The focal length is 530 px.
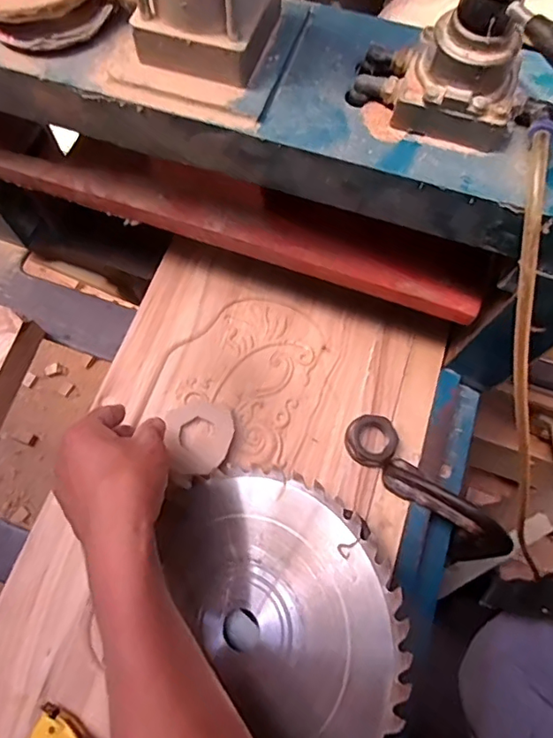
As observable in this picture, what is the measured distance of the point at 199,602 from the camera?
435mm

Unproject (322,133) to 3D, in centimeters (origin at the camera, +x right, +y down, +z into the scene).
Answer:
(2.8, -14.4, 31.4)

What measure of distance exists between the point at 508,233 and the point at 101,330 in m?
0.434

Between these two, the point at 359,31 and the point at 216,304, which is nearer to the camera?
the point at 359,31

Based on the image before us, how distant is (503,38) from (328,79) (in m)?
0.107

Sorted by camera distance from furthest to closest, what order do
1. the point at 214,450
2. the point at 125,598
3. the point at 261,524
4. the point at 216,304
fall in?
the point at 216,304
the point at 214,450
the point at 261,524
the point at 125,598

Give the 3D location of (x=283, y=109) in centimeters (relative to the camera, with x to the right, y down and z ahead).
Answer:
(0.4, -16.3, 32.0)

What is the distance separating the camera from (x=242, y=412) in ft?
1.707

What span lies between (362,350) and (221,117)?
0.291 m

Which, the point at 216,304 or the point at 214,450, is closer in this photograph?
the point at 214,450

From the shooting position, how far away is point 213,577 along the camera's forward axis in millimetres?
439

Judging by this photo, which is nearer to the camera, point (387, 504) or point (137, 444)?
point (137, 444)

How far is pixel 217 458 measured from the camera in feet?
1.616

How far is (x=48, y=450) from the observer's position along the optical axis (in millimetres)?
1390

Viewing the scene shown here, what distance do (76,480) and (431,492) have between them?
0.974 ft

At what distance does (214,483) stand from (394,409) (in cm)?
18.9

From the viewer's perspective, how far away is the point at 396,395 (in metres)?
0.528

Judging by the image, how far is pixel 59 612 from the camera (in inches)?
18.35

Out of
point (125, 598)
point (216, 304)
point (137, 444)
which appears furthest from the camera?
point (216, 304)

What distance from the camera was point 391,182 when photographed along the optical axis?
314 mm

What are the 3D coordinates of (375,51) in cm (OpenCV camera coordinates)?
(6.1, -19.6, 31.5)

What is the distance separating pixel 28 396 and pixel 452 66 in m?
1.403

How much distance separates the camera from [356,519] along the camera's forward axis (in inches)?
16.73
